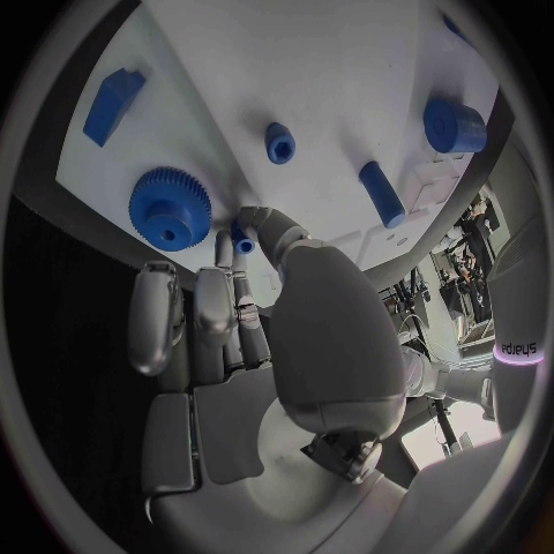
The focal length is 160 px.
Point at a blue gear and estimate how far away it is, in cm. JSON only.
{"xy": [171, 208], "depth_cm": 8.0}
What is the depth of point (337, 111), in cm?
5.7
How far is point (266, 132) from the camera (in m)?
0.061
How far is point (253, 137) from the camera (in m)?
0.064
